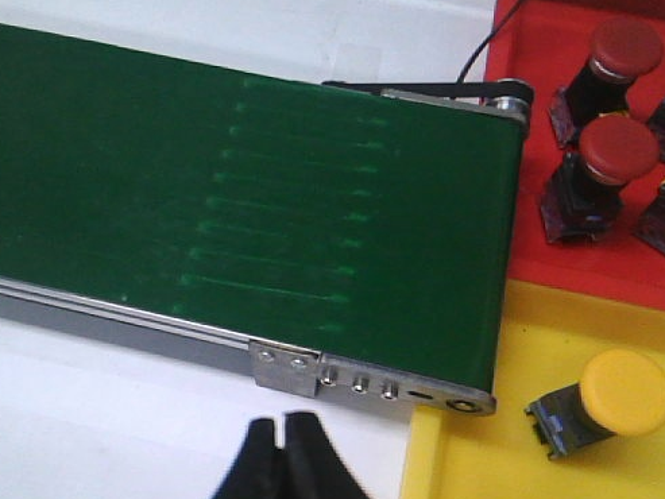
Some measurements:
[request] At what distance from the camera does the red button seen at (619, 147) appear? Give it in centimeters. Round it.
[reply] It's 33 cm away.
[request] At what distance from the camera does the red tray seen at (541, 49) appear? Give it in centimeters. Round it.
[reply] It's 46 cm away.
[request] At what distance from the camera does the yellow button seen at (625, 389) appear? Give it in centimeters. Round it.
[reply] It's 28 cm away.
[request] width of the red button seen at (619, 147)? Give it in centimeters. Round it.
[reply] Approximately 4 cm.
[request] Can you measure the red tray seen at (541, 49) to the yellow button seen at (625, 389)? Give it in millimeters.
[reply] 272 mm or so.
